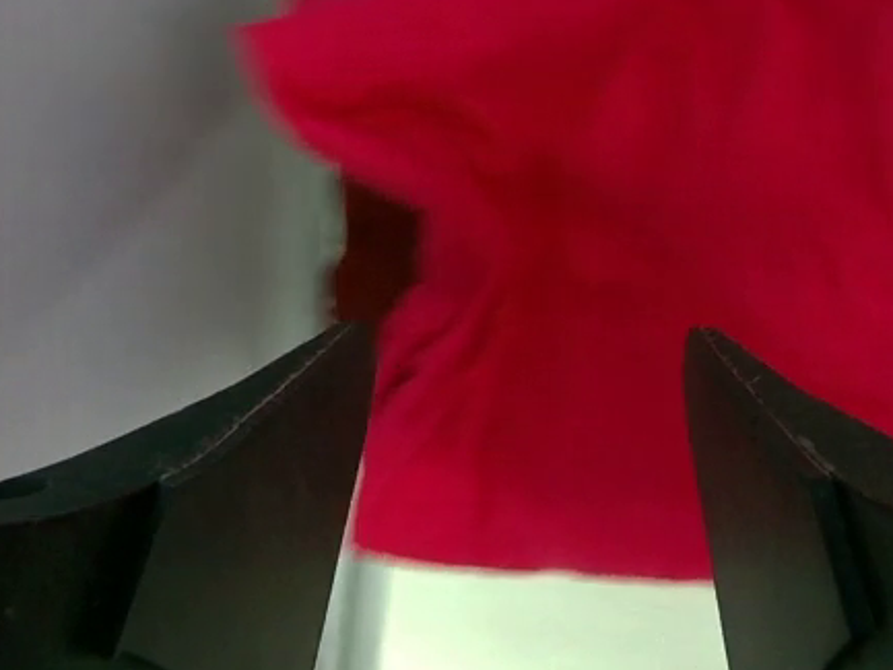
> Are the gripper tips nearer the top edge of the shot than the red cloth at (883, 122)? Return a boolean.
False.
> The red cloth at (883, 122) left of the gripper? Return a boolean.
false
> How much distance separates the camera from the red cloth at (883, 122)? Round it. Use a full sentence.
The distance from the camera to the red cloth at (883, 122) is 19 cm.
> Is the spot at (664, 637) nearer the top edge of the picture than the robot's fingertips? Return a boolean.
False.
